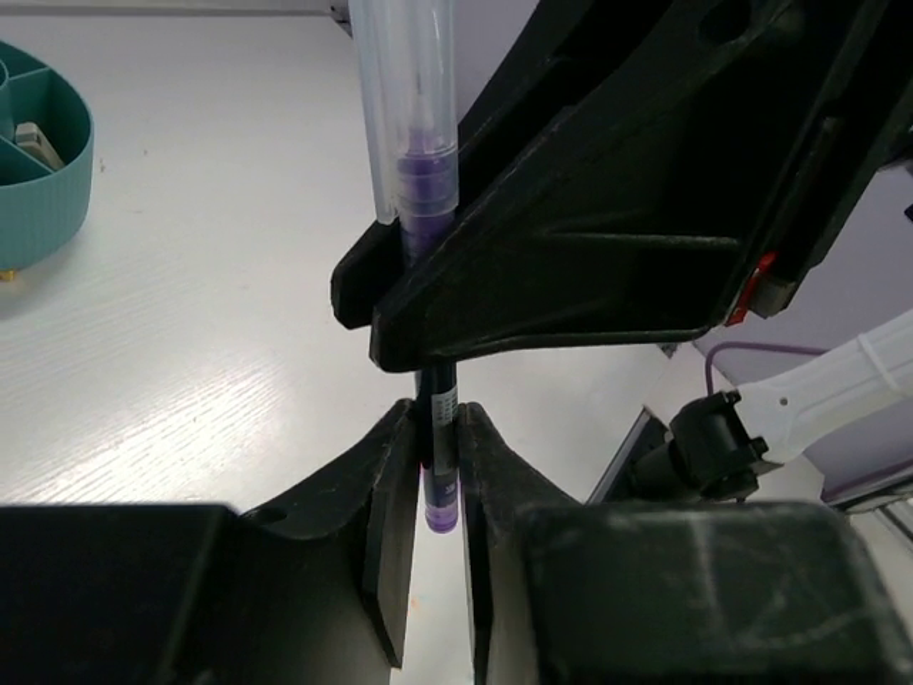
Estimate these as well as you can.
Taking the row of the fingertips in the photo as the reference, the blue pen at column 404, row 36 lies above it.
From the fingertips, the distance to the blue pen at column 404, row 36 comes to 95 millimetres.
